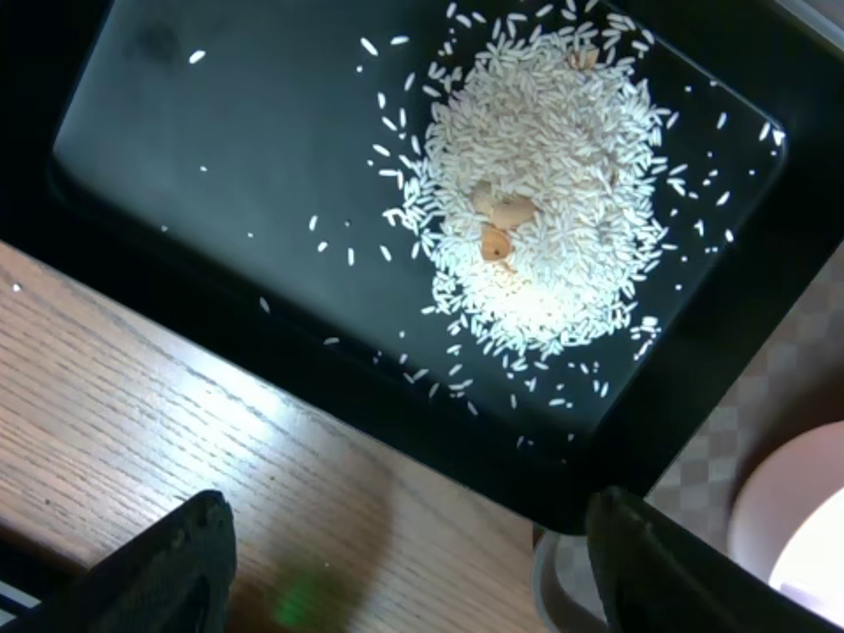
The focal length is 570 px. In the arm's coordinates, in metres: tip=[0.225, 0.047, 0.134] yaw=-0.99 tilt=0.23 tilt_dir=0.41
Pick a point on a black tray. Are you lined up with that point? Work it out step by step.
Black tray: pixel (83, 132)
Spot straight below the gripper: (391, 319)
Gap right in the image ~ -0.117 m
Gap up in the image ~ 0.072 m
Image right, in the arm's axes = (cos(yaw), sin(yaw)) = (cos(-0.99), sin(-0.99)) = (0.549, -0.836)
Image up, in the arm's axes = (-sin(yaw), cos(yaw)) = (0.836, 0.549)
Move = gap right * image right + gap up * image up = -0.117 * (0.549, -0.836) + 0.072 * (0.836, 0.549) = (-0.004, 0.137) m
Goal = tip + move = (0.225, 0.047) + (-0.004, 0.137) = (0.221, 0.184) m
Distance to move = sqrt((-0.004)**2 + 0.137**2) = 0.137 m
Lined up (within 0.02 m)? 0.137 >= 0.02, so no
